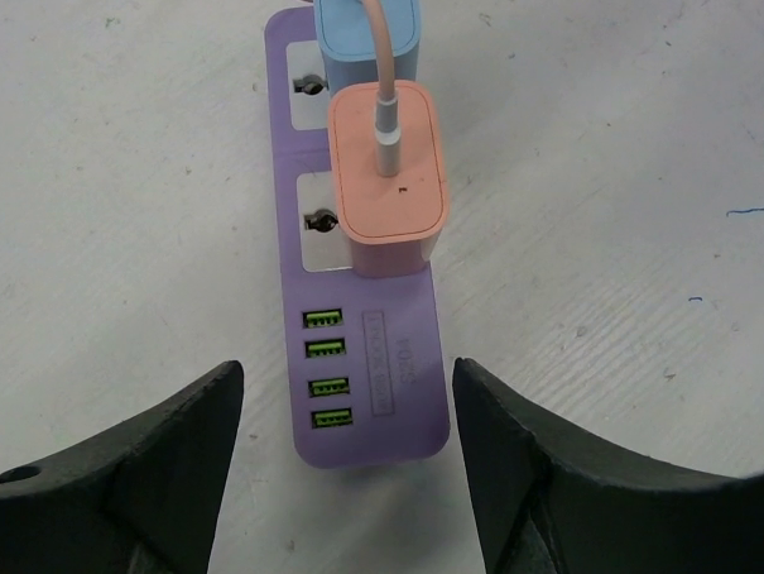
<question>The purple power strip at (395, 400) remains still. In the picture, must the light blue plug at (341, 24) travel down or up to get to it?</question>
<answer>down</answer>
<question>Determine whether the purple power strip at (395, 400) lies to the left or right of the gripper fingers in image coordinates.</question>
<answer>right</answer>
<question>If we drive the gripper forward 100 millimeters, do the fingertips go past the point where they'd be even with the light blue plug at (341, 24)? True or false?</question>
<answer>true</answer>
